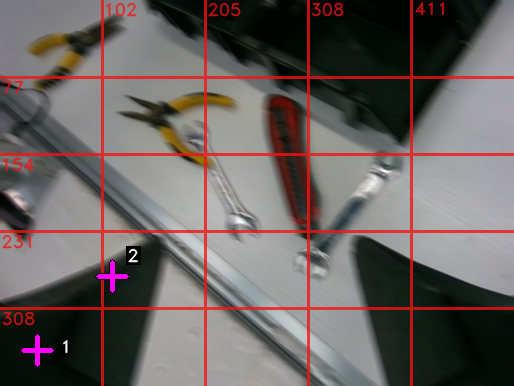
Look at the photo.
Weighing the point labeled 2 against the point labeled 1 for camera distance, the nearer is the point labeled 1.
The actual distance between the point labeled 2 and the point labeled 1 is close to 1.3 inches.
